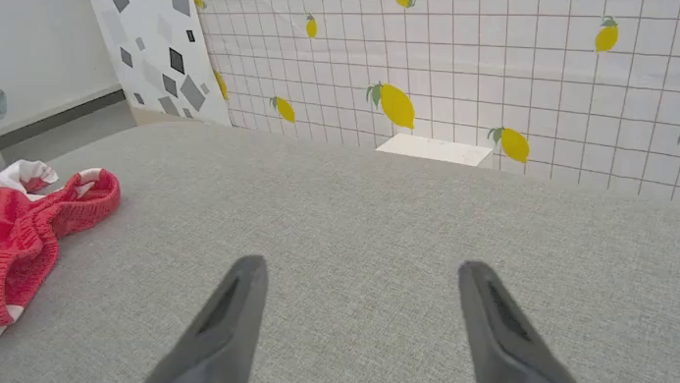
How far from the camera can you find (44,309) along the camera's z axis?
309 mm

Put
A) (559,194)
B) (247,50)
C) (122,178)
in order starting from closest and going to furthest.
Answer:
(559,194)
(122,178)
(247,50)

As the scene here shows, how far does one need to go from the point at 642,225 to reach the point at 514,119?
54.6cm

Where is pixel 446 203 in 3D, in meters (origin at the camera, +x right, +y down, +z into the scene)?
(0.078, 0.010, 0.353)

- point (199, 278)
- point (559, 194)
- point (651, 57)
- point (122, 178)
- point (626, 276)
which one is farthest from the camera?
point (651, 57)

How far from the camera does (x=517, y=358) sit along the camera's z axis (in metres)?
0.079

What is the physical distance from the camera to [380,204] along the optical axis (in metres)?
0.361

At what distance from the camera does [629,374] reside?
20.2 cm

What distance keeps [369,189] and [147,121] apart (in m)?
1.358

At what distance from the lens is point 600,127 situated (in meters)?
0.736

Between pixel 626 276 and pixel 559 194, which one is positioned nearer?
pixel 626 276

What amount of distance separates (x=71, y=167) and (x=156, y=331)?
0.354m

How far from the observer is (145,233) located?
1.213 feet

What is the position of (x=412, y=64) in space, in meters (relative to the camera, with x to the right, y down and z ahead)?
(0.132, -0.227, 0.891)

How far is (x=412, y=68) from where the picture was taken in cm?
89.3

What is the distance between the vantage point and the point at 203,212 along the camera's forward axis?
0.383 m

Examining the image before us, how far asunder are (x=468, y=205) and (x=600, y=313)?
0.127 meters

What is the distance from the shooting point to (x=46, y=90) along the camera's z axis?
1.743m

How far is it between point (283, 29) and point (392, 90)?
28.2 centimetres

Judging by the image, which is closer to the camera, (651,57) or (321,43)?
(651,57)

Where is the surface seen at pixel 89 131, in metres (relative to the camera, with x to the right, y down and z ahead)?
(-0.854, -0.204, 1.672)

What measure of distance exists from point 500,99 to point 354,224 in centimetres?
56.9

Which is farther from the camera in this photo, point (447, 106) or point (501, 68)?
point (447, 106)
